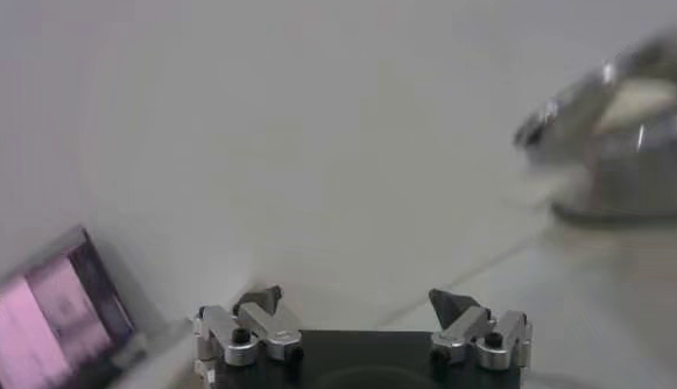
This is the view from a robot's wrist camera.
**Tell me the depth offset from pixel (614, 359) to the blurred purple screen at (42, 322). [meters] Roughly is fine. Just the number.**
0.40

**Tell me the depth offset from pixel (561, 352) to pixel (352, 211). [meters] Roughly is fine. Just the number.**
0.28

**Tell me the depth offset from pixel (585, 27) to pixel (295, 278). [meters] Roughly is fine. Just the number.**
0.14

